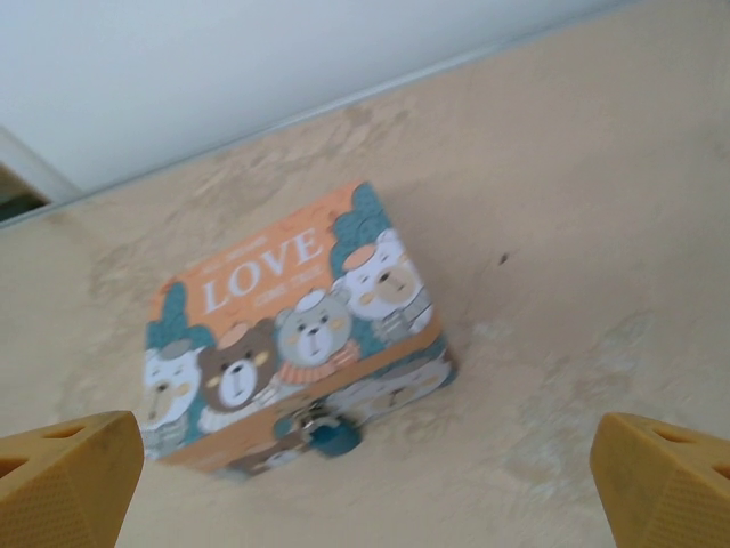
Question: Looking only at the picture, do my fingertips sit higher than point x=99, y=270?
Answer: No.

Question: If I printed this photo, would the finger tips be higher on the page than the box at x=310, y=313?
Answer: No.

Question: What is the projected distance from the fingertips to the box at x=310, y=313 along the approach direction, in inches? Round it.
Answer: 6 inches in the pointing direction.

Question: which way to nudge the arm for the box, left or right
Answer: Left, that's it.

